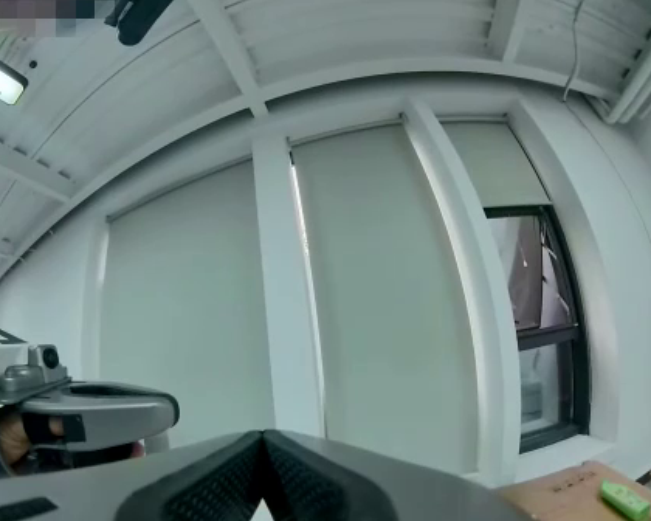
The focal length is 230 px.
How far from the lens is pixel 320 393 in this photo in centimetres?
94.7

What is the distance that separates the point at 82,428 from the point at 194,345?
1295 millimetres

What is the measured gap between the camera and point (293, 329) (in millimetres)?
1021

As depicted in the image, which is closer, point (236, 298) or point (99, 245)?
point (236, 298)

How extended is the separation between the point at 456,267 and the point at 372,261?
1.413 feet

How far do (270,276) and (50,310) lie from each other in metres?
2.193

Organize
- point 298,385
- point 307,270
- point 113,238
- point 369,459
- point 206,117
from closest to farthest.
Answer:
point 369,459 < point 298,385 < point 307,270 < point 206,117 < point 113,238

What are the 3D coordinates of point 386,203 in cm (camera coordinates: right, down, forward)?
(34.1, -31.6, 135.1)

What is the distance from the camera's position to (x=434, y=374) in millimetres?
1023

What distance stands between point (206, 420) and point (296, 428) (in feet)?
1.870

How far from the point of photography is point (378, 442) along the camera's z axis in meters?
0.926

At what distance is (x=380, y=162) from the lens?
4.771ft

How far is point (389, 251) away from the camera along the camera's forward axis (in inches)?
49.34

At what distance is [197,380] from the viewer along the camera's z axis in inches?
42.05

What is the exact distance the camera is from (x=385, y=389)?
1.017m

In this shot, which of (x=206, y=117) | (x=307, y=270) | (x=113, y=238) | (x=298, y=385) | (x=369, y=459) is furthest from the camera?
(x=113, y=238)

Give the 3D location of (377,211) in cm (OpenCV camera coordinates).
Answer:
(28.6, -26.9, 133.9)

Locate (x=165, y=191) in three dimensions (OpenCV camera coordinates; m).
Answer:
(-1.204, -0.598, 1.576)

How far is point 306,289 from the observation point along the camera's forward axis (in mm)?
1098

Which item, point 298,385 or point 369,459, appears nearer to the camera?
point 369,459

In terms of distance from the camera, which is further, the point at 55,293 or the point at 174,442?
the point at 55,293

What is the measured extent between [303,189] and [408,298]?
2.800 ft

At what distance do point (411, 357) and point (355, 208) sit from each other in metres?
0.827
